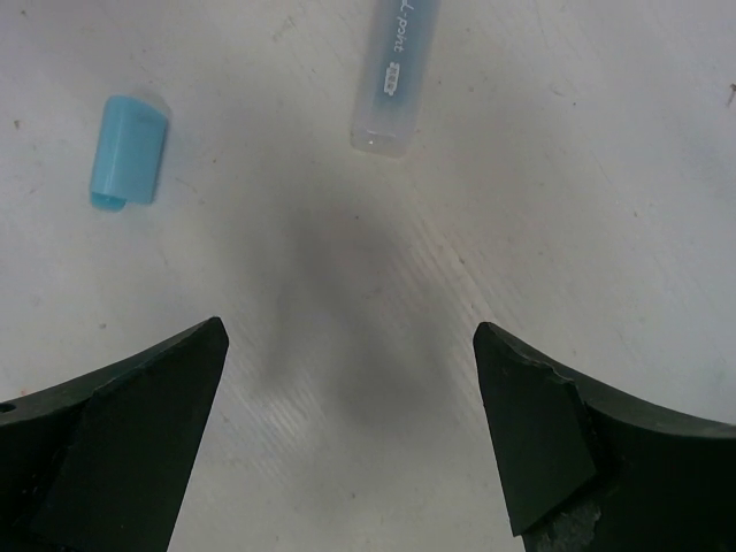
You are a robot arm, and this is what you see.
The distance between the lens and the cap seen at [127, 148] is 18 cm.
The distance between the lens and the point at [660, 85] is 19 cm.
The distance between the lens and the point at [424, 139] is 19 cm.
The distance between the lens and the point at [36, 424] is 7 cm.
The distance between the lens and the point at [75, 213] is 19 cm.
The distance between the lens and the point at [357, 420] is 20 cm.
